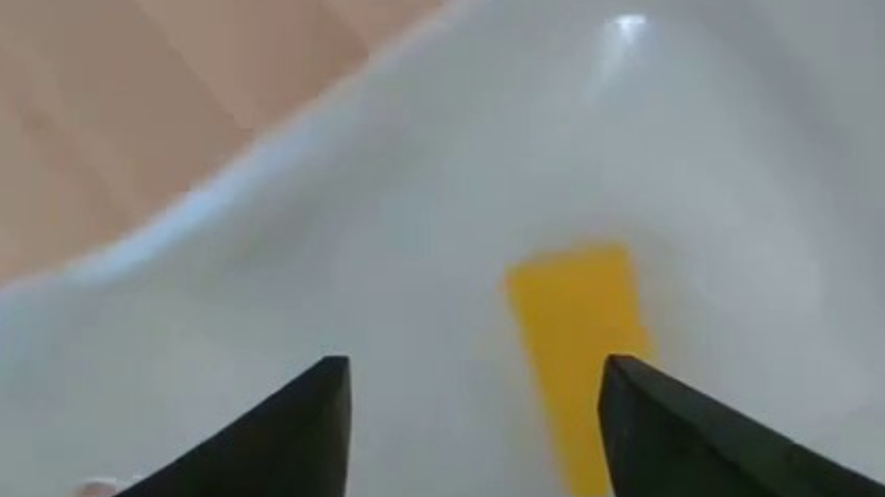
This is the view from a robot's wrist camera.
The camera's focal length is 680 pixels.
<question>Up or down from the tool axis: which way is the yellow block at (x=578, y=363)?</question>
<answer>Down</answer>
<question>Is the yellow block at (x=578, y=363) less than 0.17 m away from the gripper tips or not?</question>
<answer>Yes</answer>
